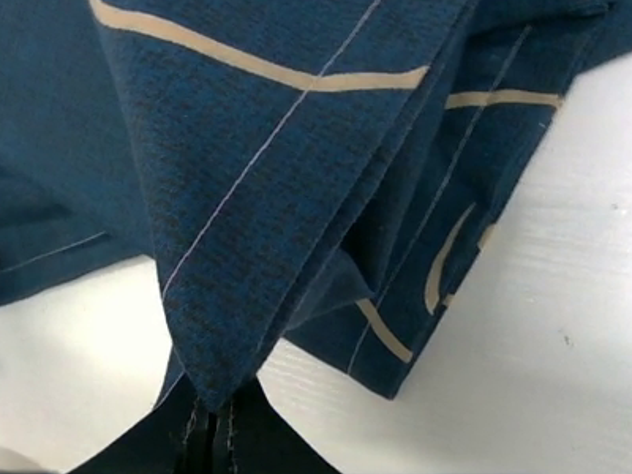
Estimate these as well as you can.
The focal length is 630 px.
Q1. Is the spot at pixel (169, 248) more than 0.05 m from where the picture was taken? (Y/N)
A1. Y

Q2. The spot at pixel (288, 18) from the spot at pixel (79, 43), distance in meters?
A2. 0.123 m

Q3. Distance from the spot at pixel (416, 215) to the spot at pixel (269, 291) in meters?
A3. 0.095 m

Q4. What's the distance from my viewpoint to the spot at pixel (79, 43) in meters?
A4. 0.239 m

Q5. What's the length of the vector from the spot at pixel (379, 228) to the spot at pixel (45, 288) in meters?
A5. 0.184 m

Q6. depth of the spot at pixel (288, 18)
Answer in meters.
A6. 0.153 m

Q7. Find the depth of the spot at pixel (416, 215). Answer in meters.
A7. 0.204 m

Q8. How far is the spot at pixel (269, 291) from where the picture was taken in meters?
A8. 0.120 m

